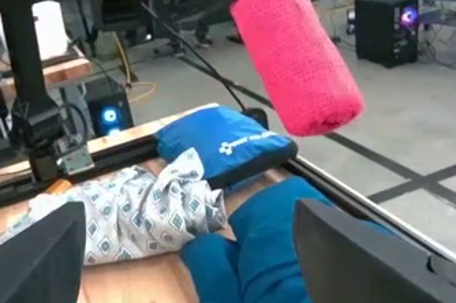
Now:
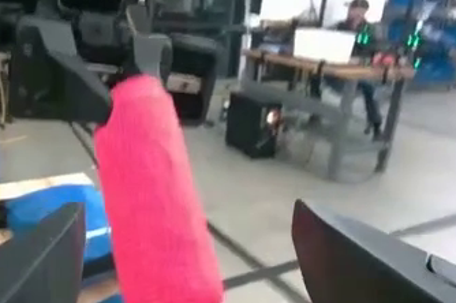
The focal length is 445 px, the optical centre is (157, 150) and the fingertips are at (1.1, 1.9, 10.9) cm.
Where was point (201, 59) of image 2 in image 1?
out of view
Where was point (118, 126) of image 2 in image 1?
out of view
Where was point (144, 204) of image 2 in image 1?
[282, 43]
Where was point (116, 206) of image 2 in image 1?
[259, 53]
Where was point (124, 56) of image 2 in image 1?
out of view
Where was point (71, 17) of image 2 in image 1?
out of view
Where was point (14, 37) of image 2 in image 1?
out of view
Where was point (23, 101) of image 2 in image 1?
[169, 7]
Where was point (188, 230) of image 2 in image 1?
[324, 54]
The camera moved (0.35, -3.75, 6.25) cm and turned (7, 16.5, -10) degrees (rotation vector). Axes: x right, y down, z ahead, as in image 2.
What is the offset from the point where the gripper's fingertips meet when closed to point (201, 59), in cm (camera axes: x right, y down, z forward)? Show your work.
Match in image 1: out of view, so can't triangulate
Estimated depth: about 30.6 cm
Right of the camera = (x - centre x) * depth / focal length = (201 - 157) * 30.6 / 445 = 3.0 cm
Down from the camera = (y - centre y) * depth / focal length = (59 - 150) * 30.6 / 445 = -6.3 cm
From the fingertips = (right, down, depth) - fingertips = (3.0, -6.3, 30.6) - (1.1, 1.9, 10.9) = (1.9, -8.2, 19.7) cm
Between the fingers? no
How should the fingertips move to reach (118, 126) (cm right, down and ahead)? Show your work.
Match in image 1: out of view, so can't triangulate
Estimated depth: about 19.6 cm
Right of the camera = (x - centre x) * depth / focal length = (118 - 157) * 19.6 / 445 = -1.7 cm
Down from the camera = (y - centre y) * depth / focal length = (126 - 150) * 19.6 / 445 = -1.1 cm
From the fingertips = (right, down, depth) - fingertips = (-1.7, -1.1, 19.6) - (1.1, 1.9, 10.9) = (-2.8, -3.0, 8.7) cm
Between the fingers? no
